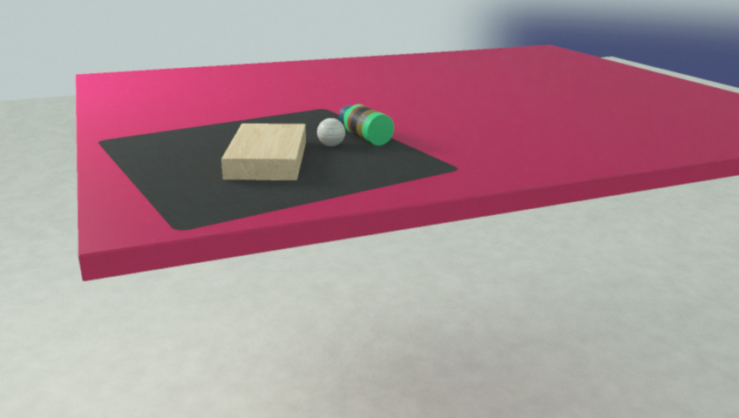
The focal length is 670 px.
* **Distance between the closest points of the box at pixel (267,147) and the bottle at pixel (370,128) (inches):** 2.6 in
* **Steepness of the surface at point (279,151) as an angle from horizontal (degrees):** 0 degrees
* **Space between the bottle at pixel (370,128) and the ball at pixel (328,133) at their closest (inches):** 0.8 in
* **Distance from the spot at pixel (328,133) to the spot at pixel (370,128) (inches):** 2.4 in
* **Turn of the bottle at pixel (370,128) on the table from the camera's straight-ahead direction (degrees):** 31 degrees
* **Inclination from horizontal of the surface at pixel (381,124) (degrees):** 90 degrees
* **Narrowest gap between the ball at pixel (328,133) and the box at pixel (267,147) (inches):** 0.7 in
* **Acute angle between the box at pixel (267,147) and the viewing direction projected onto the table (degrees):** 1 degree
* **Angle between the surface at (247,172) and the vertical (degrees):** 0 degrees
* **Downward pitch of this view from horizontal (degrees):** 23 degrees
